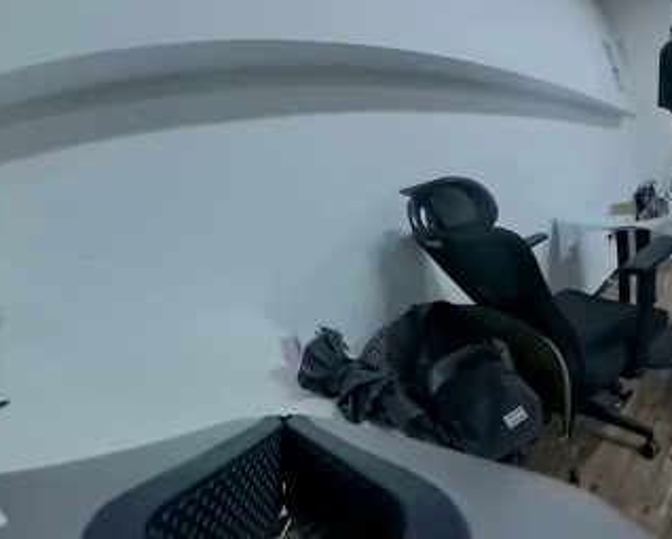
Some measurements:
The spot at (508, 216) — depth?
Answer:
1.443 metres
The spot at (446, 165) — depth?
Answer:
1.230 metres
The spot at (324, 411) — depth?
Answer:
0.387 metres
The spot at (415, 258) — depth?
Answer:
1.140 metres
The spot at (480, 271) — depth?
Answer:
0.851 metres
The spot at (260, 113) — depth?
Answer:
0.852 metres
